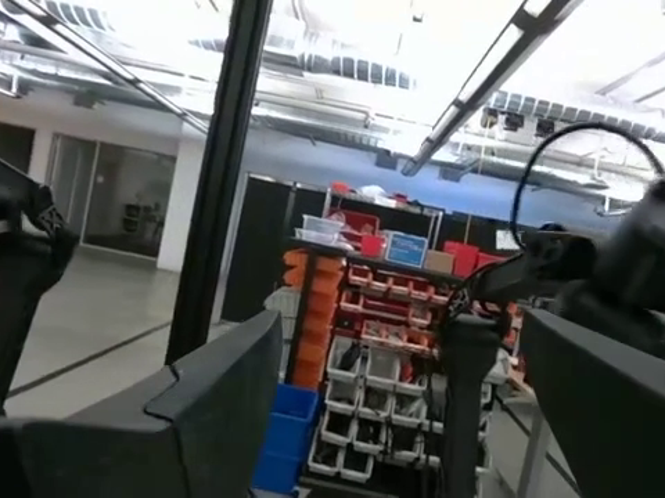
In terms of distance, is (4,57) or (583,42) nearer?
(583,42)

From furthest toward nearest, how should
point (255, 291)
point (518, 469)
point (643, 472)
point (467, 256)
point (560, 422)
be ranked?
1. point (255, 291)
2. point (518, 469)
3. point (467, 256)
4. point (560, 422)
5. point (643, 472)

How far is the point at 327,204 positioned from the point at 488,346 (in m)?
3.968

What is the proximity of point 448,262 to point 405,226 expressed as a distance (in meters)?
2.268

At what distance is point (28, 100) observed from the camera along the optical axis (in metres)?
5.288

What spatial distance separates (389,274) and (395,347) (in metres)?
0.368

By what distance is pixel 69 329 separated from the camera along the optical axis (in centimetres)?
395.3

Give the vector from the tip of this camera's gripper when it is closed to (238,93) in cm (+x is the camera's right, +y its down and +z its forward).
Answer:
(-12.2, -19.6, 40.6)

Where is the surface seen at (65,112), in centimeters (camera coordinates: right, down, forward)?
(-310.7, -159.5, 536.3)

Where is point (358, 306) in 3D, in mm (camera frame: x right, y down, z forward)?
(134, 293, 2279)

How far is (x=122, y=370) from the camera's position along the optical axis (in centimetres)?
334.2

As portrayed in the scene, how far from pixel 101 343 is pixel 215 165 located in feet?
12.382

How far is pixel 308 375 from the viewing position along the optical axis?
8.636ft

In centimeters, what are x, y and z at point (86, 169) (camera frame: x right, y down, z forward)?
(-291.2, -94.7, 544.5)

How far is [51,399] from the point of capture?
2743 millimetres

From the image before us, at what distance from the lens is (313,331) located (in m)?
2.658

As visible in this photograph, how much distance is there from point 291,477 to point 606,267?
2137mm

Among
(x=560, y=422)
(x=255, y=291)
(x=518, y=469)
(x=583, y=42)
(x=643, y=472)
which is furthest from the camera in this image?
(x=255, y=291)

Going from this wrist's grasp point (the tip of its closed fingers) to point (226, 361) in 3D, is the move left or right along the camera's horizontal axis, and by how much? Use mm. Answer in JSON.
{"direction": "left", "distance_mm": 34}

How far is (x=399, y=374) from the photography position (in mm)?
2189

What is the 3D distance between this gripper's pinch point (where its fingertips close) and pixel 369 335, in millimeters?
2184

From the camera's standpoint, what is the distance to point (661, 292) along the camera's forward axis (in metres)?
0.287

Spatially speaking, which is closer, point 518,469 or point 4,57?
point 518,469

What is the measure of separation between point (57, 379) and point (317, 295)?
6.028 ft

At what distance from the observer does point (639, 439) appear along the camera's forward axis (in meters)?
0.065

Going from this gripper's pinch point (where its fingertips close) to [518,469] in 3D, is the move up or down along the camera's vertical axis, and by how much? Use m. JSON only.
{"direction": "down", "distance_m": 1.371}

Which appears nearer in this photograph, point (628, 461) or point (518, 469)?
point (628, 461)
